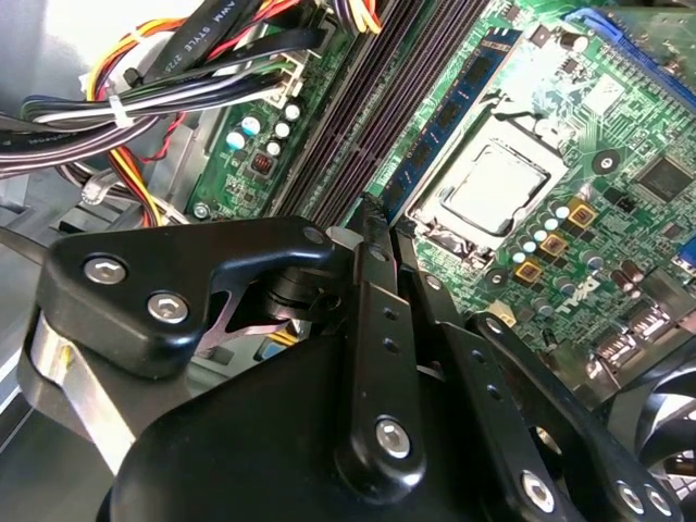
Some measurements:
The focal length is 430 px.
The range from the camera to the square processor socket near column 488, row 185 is 0.194 m.
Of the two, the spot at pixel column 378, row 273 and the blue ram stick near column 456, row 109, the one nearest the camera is the spot at pixel column 378, row 273.
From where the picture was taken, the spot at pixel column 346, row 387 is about 0.071 m away.
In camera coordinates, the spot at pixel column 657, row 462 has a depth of 0.176 m.
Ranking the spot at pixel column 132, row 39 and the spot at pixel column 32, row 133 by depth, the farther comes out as the spot at pixel column 132, row 39.
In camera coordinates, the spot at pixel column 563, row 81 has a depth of 0.174 m.
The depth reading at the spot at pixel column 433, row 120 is 0.175 m.
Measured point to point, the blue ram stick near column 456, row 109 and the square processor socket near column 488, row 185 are 0.045 m apart.
